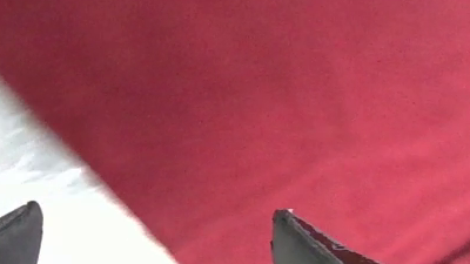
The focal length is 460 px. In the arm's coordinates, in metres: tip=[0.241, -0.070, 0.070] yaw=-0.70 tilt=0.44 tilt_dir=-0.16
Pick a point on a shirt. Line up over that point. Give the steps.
Shirt: pixel (293, 55)
Spot straight below the gripper: (107, 124)
Error right in the image ≈ 0.084 m
Error up in the image ≈ 0.020 m
Image right, in the arm's axes = (cos(yaw), sin(yaw)) = (cos(-0.70), sin(-0.70)) = (0.765, -0.644)
Image up, in the arm's axes = (-sin(yaw), cos(yaw)) = (0.644, 0.765)
Move = error right × image right + error up × image up = 0.084 × (0.765, -0.644) + 0.020 × (0.644, 0.765) = (0.077, -0.039) m
Target = tip + move = (0.241, -0.070) + (0.077, -0.039) = (0.318, -0.109) m
Distance to move = √(0.077² + (-0.039)²) = 0.086 m
Lined up before moving (within 0.02 m)? 0.086 ≥ 0.02, so no
